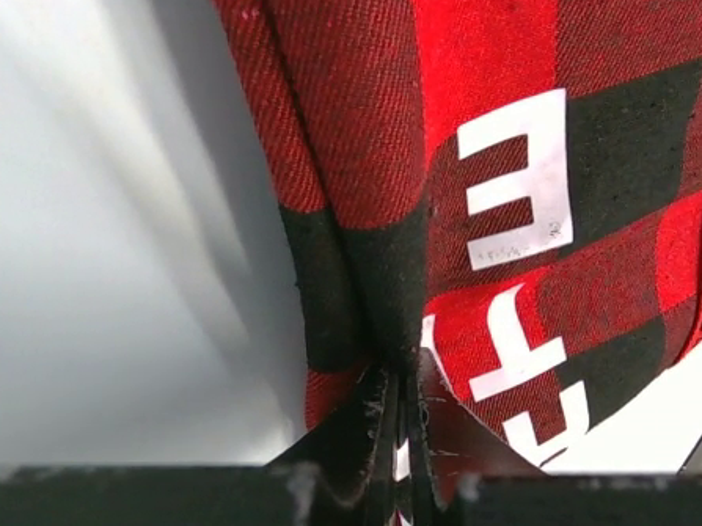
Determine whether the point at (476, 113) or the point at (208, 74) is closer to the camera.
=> the point at (208, 74)
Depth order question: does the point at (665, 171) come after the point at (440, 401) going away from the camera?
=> yep
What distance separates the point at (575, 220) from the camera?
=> ~169 millimetres
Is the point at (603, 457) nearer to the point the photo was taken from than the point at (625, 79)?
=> nope
